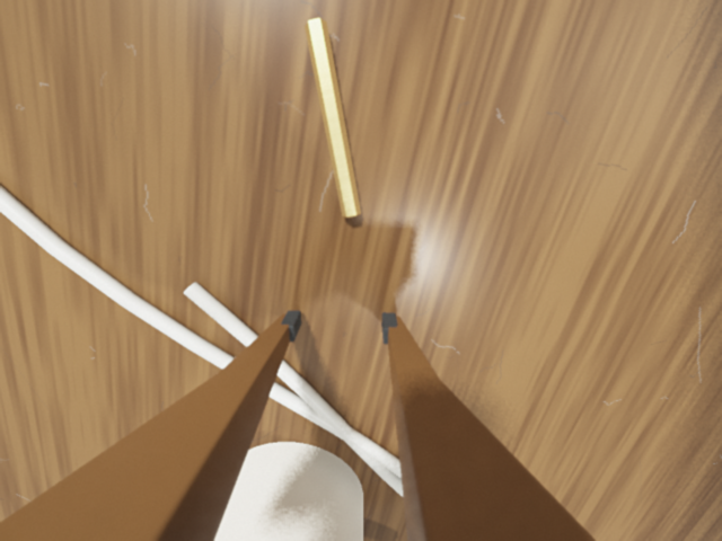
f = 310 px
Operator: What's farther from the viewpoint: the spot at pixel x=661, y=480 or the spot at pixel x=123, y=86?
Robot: the spot at pixel x=661, y=480
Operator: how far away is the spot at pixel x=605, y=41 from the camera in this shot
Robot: 111 mm
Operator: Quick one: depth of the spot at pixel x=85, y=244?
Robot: 136 mm
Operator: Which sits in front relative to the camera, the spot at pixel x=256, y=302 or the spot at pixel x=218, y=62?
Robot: the spot at pixel x=218, y=62
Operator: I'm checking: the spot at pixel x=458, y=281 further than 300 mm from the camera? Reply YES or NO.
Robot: NO
